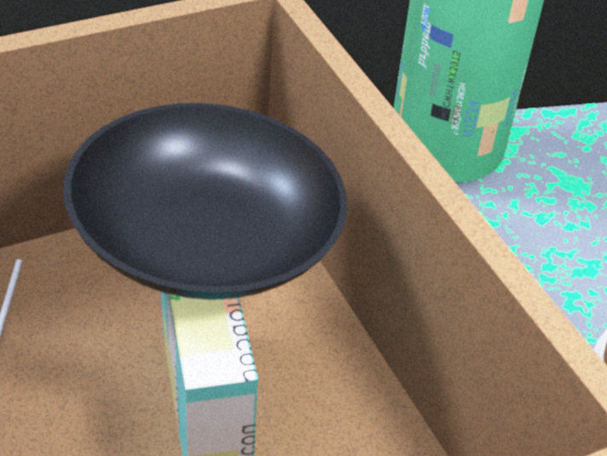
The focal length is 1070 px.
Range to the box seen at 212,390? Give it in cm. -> 40.1 centimetres or so.
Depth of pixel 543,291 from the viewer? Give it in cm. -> Maybe 38.6 centimetres.
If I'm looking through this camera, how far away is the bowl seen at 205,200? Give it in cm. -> 46.4 centimetres, roughly.
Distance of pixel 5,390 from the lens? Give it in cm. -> Depth: 48.2 centimetres.
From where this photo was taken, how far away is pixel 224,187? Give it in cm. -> Roughly 47.2 centimetres.
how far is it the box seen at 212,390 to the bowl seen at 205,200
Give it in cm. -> Estimated: 9.7 centimetres.
